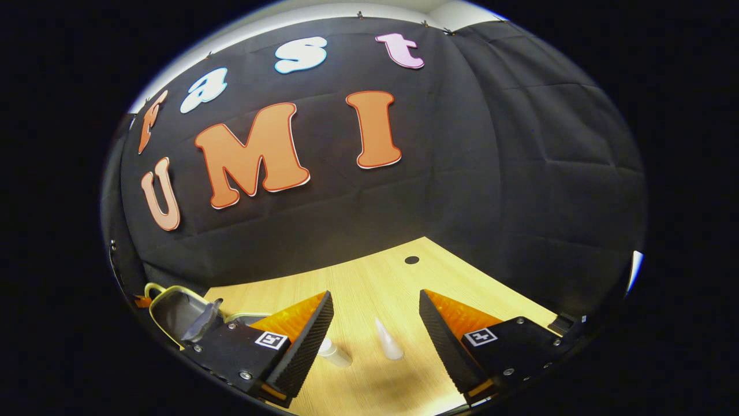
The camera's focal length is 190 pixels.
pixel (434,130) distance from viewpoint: 0.673 m
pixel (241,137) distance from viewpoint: 0.418 m
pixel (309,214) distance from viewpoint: 0.605 m
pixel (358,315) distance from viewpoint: 0.436 m
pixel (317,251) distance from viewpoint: 0.674 m
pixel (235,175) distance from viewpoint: 0.454 m
